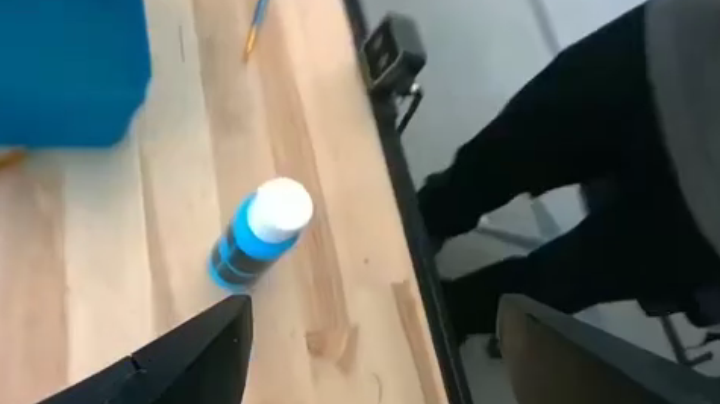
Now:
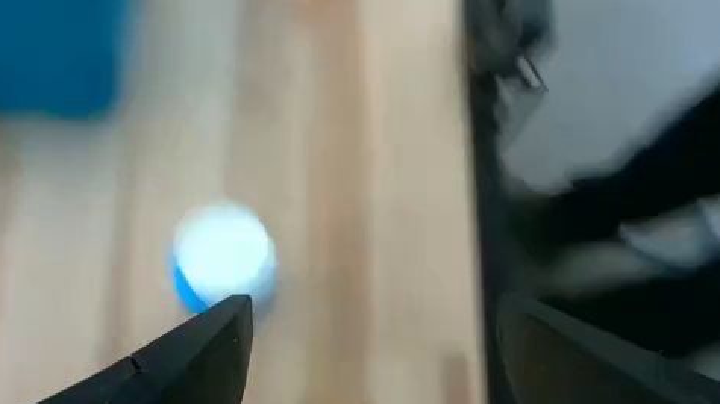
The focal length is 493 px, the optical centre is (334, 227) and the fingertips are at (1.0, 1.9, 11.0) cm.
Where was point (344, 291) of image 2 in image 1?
[318, 254]
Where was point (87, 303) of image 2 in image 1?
[139, 285]
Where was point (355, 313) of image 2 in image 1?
[330, 267]
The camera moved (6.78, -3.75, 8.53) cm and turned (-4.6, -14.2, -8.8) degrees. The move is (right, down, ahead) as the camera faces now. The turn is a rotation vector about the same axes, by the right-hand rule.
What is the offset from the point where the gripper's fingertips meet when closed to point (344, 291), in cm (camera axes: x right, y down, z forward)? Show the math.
Same point in image 1: (318, 254)
Lens distortion: small
Corrected for the turn = (318, 254) rotated by (4.6, 14.2, 8.8) degrees = (440, 221)
Shift in x = 440 − 344 = 96 px
Pixels from centre = 440 − 334 = 106 px
Depth = (focal length × move right − pixels from centre × move ahead) / shift = (493 × 6.78 − 106 × 8.53) / 96 = (3342.54 − 904.18) / 96 = 2438.36 / 96 = 25.4 cm
Right of the camera = (x − centre x) × depth / focal length = (344 − 334) × 25.4 / 493 = 0.5 cm
Down from the camera = (y − centre y) × depth / focal length = (291 − 227) × 25.4 / 493 = 3.3 cm
Offset = (right, down, depth) − fingertips = (0.5, 3.3, 25.4) − (1.0, 1.9, 11.0) = (-0.5, 1.4, 14.4) cm
Between the fingers? no
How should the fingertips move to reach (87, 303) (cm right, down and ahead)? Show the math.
Same point in image 1: (139, 285)
Lens distortion: small
Corrected for the turn = (139, 285) rotated by (4.6, 14.2, 8.8) degrees = (267, 223)
Shift in x = 267 − 87 = 180 px
Pixels from centre = 267 − 334 = -67 px
Depth = (focal length × move right − pixels from centre × move ahead) / shift = (493 × 6.78 − (-67) × 8.53) / 180 = (3342.54 − (-571.51)) / 180 = 3914.05 / 180 = 21.7 cm
Right of the camera = (x − centre x) × depth / focal length = (87 − 334) × 21.7 / 493 = -10.9 cm
Down from the camera = (y − centre y) × depth / focal length = (303 − 227) × 21.7 / 493 = 3.3 cm
Offset = (right, down, depth) − fingertips = (-10.9, 3.3, 21.7) − (1.0, 1.9, 11.0) = (-11.9, 1.4, 10.7) cm
Between the fingers? no
